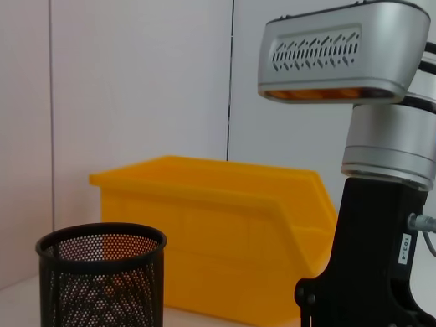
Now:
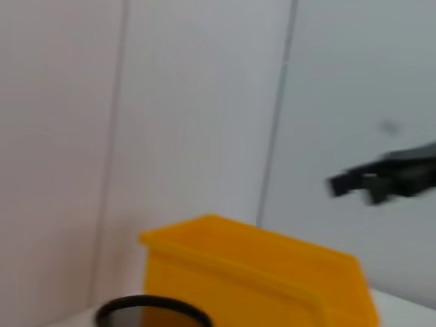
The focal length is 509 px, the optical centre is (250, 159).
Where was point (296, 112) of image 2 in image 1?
[248, 53]
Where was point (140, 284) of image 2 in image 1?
hidden
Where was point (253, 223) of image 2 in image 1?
hidden
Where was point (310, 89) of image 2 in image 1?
[258, 26]
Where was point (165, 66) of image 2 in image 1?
[96, 8]
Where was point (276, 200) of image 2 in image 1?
[241, 146]
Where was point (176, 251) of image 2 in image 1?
[128, 184]
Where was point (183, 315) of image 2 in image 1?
[136, 237]
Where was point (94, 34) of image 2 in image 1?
out of view
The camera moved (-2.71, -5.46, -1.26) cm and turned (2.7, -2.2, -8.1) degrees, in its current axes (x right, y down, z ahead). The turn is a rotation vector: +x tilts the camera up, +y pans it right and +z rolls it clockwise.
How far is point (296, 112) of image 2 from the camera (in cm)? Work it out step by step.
Same point in image 1: (248, 53)
Lens distortion: small
With the camera's turn undone = (248, 53) rotated by (-2.7, 2.2, 8.1) degrees = (281, 80)
Disparity in y = 80 − 112 = -32 px
Pixels from centre = 80 − 159 = -79 px
Depth = (focal length × move down − pixels from centre × move ahead) / disparity = (509 × (-5.46) − (-79) × (-1.26)) / (-32) = (-2779.14 − 99.54) / (-32) = -2878.68 / (-32) = 90.0 cm
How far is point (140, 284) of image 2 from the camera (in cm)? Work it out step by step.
Same point in image 1: hidden, so can't triangulate
Depth ≈ 64.9 cm
